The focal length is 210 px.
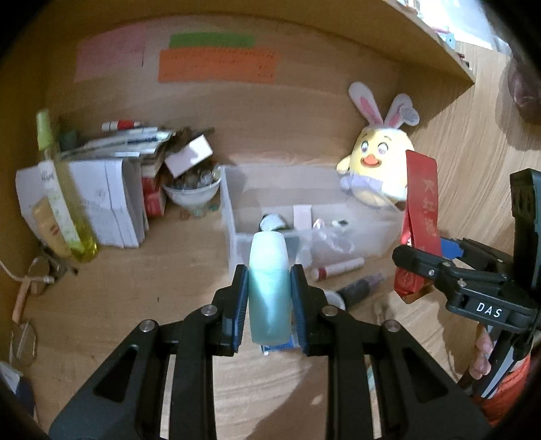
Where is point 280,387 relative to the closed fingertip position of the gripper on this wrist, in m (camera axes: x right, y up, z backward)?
(0.010, -0.122, -0.017)

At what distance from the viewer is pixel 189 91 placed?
29.2 cm

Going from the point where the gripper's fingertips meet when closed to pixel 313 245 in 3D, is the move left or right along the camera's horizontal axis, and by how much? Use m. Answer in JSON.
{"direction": "right", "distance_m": 0.051}

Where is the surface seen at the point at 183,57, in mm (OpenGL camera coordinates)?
(-146, 270, -248)

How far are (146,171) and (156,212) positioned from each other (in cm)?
6.8

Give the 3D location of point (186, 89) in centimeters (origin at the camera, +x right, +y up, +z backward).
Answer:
(-14.5, 22.3, -28.6)

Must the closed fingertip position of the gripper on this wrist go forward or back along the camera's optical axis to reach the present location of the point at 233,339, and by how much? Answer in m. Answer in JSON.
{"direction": "back", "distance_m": 0.066}

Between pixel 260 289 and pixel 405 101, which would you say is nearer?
pixel 260 289

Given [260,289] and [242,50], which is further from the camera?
[242,50]

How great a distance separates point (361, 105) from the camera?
0.374 m

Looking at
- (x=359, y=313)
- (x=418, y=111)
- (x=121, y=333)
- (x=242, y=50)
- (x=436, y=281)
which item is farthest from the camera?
(x=418, y=111)

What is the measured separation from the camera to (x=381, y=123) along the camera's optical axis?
0.381 m

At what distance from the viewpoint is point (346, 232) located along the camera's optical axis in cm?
23.6

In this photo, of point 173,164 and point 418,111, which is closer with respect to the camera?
point 173,164

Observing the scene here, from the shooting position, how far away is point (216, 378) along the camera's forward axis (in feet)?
0.482

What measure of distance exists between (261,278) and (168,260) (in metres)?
0.190

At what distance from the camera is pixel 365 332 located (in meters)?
0.065

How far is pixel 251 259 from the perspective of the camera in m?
0.125

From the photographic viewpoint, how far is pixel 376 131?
1.184 ft

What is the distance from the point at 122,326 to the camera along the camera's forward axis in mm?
164

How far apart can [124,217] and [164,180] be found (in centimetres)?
9.9

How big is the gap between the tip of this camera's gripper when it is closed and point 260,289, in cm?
1.9

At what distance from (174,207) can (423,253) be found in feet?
1.188

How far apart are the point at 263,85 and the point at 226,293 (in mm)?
364

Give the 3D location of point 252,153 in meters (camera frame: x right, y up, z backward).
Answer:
(-0.036, 0.132, -0.404)

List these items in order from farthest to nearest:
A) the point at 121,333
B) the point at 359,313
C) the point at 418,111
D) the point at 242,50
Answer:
the point at 418,111, the point at 242,50, the point at 359,313, the point at 121,333

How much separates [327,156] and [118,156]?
42.1cm
